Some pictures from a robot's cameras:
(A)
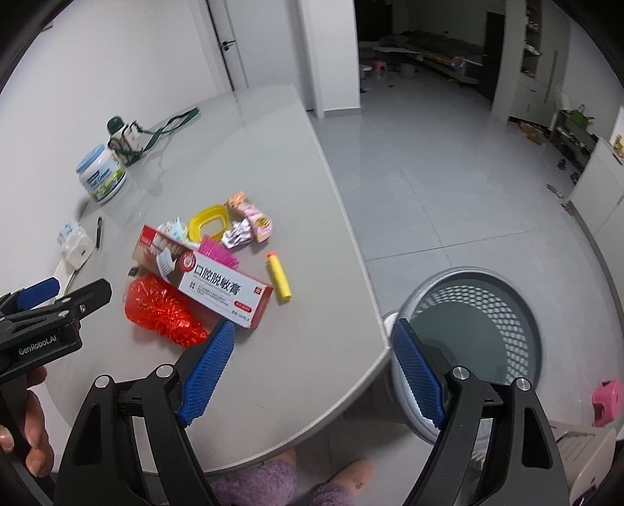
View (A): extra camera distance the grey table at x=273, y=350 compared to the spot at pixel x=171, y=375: 19.1 cm
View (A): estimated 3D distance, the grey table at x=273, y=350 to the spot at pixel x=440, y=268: 107.0 cm
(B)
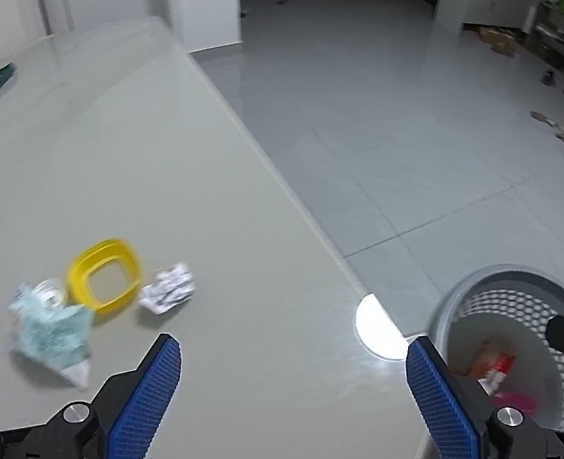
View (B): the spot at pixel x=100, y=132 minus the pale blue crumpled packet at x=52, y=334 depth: 23.7 cm
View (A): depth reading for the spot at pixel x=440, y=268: 107.9 cm
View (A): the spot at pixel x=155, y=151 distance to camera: 62.6 cm
